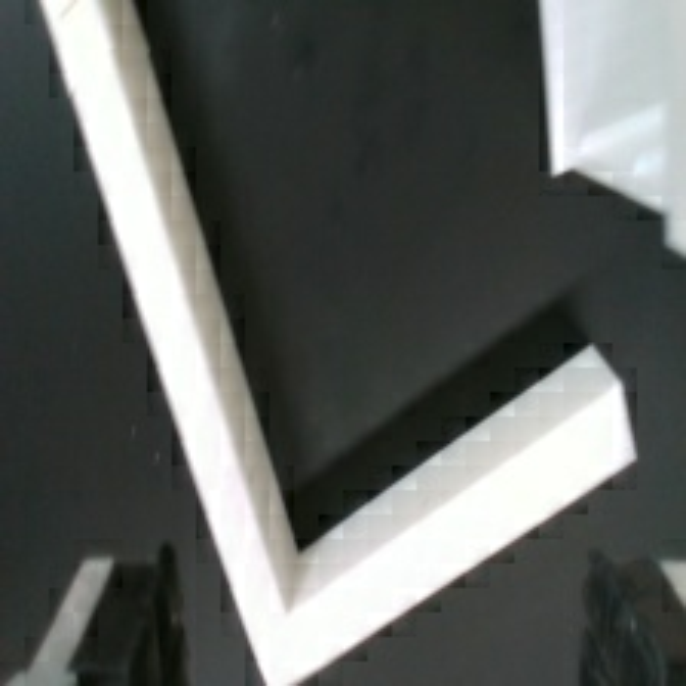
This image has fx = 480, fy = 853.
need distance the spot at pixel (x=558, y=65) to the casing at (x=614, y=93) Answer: 2.3 cm.
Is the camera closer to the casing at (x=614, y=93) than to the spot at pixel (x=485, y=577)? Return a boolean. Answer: True
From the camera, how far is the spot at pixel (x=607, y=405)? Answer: 19.4 cm.
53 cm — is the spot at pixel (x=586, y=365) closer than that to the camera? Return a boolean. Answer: True
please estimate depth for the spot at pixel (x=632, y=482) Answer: 23.0 cm.
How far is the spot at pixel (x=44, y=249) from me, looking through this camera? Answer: 23.7 cm.
